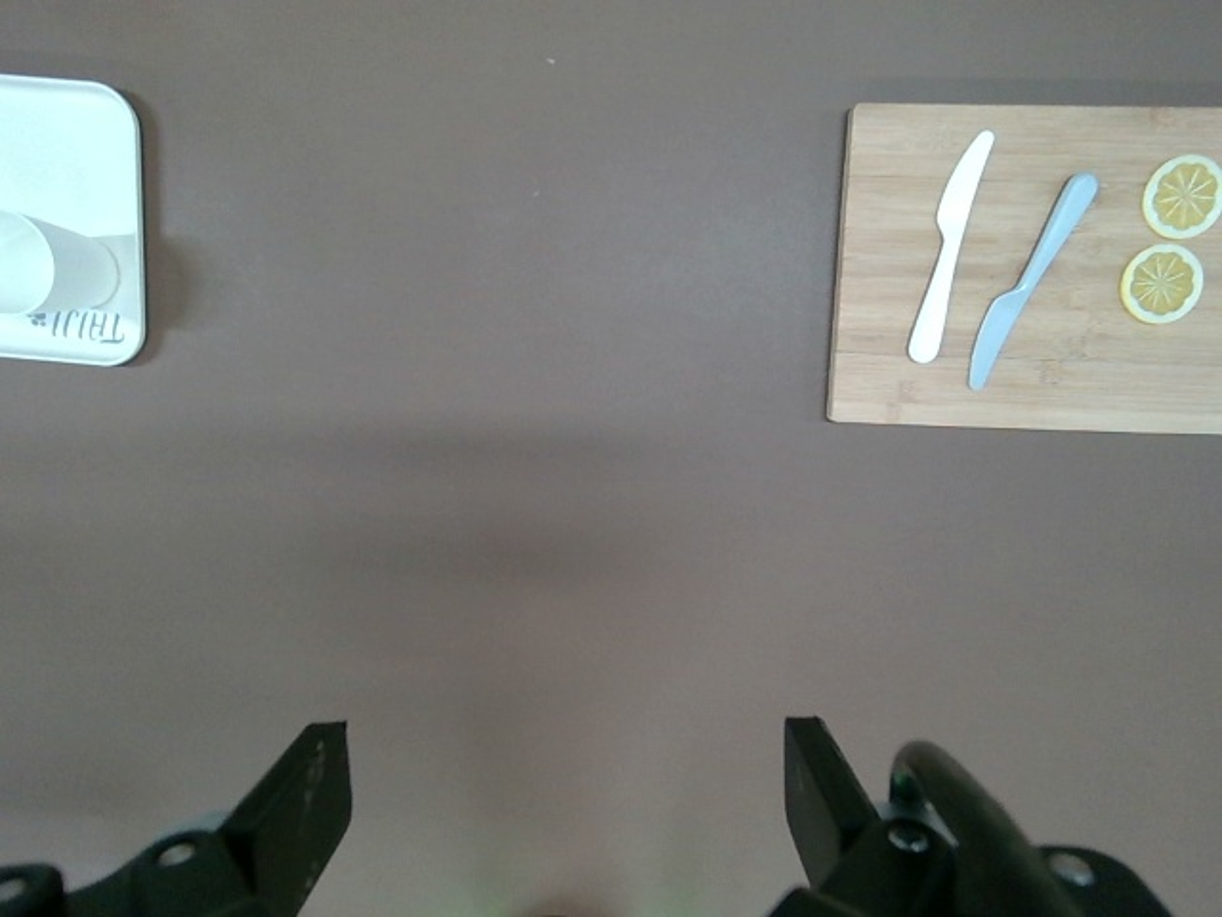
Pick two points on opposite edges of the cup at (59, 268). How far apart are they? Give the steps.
Real size ~ 6.2 cm
Edges: (59, 226), (59, 310)
Size in the image = 310 - 226 = 84 px
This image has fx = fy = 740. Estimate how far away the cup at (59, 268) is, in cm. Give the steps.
Depth = focal length * real size / size in the image = 740 * 6.2 / 84 = 54.6 cm
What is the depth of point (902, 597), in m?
0.623
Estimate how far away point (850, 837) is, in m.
0.111
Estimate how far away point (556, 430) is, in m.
0.613
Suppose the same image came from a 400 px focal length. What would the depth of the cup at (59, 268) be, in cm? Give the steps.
Depth = focal length * real size / size in the image = 400 * 6.2 / 84 = 29.5 cm
